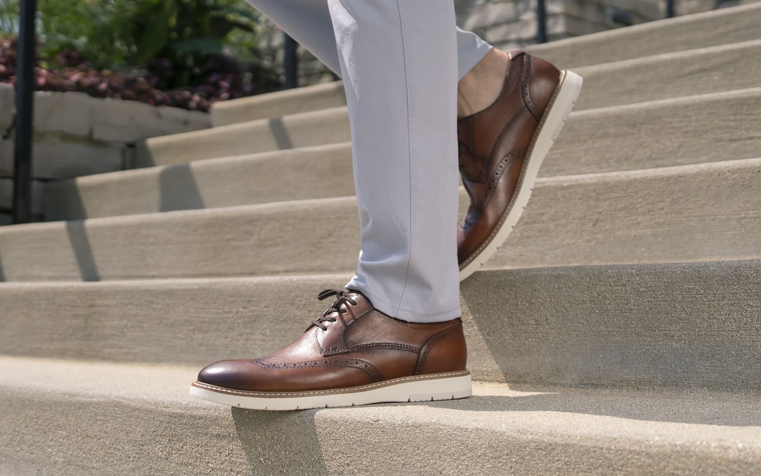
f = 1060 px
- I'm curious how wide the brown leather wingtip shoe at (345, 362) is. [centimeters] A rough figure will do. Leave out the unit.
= 12
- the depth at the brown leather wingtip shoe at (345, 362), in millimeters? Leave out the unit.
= 1140
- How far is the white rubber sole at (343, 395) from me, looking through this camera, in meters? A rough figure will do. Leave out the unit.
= 1.14
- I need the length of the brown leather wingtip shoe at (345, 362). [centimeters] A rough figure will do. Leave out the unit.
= 29
